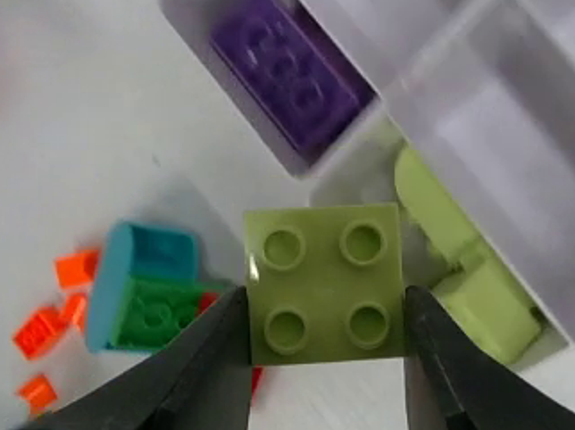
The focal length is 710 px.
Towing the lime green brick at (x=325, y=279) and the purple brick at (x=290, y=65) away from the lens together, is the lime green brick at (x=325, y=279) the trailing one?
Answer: yes
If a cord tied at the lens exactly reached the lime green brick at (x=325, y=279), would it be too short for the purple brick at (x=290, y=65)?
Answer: yes
